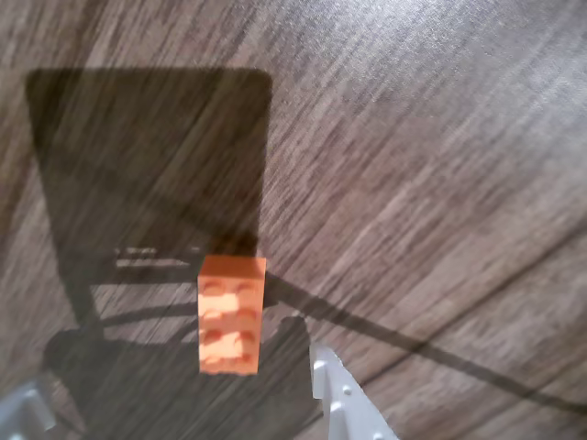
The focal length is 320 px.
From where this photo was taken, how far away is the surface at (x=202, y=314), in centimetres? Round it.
I'd estimate 9 centimetres.

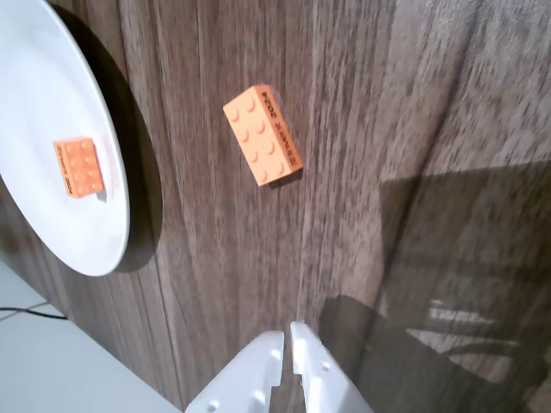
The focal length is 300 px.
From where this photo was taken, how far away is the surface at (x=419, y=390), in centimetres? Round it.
I'd estimate 13 centimetres.

